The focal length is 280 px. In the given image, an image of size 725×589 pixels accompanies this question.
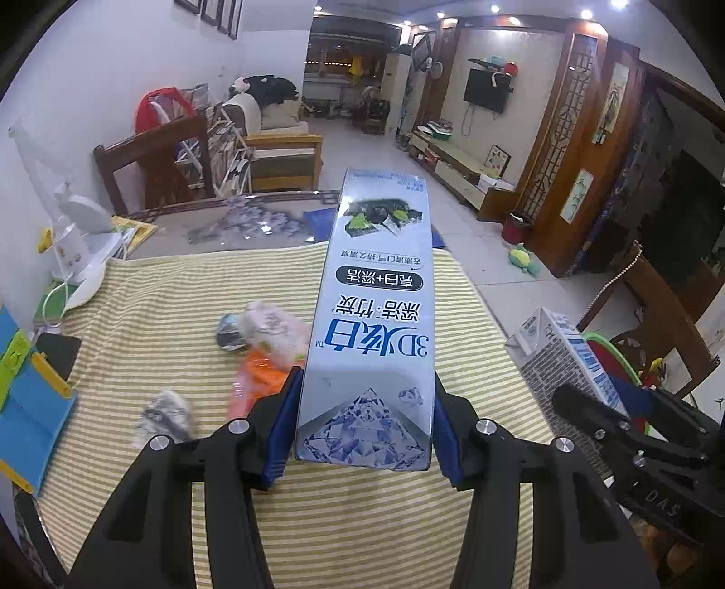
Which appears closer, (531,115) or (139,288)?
(139,288)

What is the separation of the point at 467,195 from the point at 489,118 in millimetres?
1037

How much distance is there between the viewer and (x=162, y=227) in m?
0.491

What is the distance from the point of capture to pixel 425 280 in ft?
0.370

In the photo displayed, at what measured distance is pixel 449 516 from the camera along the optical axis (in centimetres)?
22.4

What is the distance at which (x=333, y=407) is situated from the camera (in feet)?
0.293

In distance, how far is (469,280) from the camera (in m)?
0.494

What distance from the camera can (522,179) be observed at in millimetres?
2079

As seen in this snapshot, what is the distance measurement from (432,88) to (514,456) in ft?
14.742

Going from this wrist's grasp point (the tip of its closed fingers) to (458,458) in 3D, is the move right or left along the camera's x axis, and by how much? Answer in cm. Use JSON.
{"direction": "right", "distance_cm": 2.7}

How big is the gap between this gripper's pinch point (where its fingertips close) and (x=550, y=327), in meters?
0.108

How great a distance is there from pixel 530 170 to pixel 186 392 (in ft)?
9.015

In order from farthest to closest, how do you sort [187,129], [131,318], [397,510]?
[187,129] → [131,318] → [397,510]

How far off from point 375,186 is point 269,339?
0.176 m

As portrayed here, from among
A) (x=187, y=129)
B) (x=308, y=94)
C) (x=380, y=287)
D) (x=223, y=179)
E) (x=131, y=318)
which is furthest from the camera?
(x=308, y=94)

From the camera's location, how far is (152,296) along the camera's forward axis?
352mm

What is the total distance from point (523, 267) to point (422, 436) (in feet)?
7.417

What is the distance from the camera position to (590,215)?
1.580m

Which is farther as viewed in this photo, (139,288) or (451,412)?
(139,288)

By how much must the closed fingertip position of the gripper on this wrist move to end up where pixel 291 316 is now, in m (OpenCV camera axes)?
(-0.075, -0.024, 0.153)

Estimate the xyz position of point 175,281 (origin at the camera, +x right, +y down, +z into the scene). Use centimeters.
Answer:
(-30.7, -4.0, 38.2)

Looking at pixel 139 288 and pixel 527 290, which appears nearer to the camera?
pixel 139 288

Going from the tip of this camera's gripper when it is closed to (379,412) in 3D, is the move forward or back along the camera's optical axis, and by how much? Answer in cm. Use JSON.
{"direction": "back", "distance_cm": 4.1}

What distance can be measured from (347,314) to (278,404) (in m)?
0.042

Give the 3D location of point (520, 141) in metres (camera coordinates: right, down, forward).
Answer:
(1.514, -1.587, 2.021)

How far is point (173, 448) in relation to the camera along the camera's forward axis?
0.203ft

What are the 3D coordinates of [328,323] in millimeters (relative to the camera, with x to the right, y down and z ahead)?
(-13, 6, 103)
